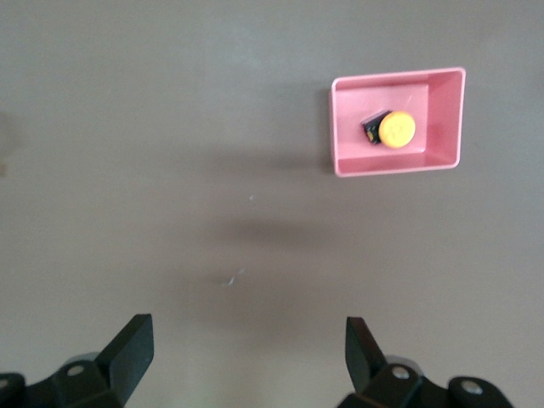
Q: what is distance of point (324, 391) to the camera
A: 0.555 m.
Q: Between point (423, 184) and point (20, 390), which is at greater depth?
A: Point (423, 184).
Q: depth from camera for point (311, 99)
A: 0.425 m.
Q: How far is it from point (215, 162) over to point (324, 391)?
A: 0.423 m.
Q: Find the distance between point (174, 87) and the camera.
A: 0.420 m.
